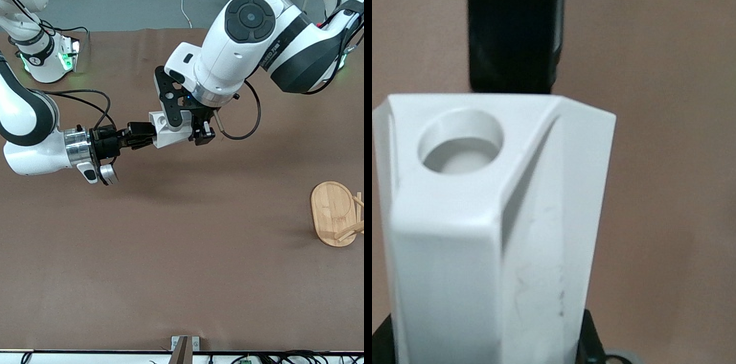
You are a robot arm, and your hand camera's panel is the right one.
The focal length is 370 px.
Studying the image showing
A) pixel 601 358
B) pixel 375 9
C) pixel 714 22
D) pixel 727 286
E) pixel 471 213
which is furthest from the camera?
pixel 714 22

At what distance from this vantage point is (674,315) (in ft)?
1.887

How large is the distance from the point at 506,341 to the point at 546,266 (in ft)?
0.100

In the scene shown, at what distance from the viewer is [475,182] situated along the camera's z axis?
10.0 cm

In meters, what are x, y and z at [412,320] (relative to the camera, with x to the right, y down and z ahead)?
(-0.041, 0.040, 0.102)

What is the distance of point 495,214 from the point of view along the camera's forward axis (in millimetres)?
96

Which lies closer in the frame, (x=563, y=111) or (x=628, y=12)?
(x=563, y=111)

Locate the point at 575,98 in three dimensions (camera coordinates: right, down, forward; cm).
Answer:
(3.1, -12.3, 56.7)

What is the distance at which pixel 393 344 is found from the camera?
12.4 cm

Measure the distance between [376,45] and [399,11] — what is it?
6.0 cm

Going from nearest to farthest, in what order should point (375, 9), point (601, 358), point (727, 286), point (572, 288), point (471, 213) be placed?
point (471, 213) < point (601, 358) < point (572, 288) < point (375, 9) < point (727, 286)

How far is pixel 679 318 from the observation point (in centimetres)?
57.7

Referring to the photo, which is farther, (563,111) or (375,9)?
(375,9)

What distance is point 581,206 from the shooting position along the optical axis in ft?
0.442

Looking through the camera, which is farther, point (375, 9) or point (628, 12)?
point (628, 12)

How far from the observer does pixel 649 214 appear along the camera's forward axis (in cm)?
58.0

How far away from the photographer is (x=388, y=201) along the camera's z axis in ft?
0.316

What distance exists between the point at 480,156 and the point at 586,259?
0.195 feet

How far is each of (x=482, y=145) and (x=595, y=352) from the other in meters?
0.077

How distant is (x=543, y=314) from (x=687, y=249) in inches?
19.84

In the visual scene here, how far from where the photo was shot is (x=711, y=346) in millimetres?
587

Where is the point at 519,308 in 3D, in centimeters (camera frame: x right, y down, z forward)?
(-1.2, 4.5, 12.9)

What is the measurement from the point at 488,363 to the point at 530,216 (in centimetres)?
4.7
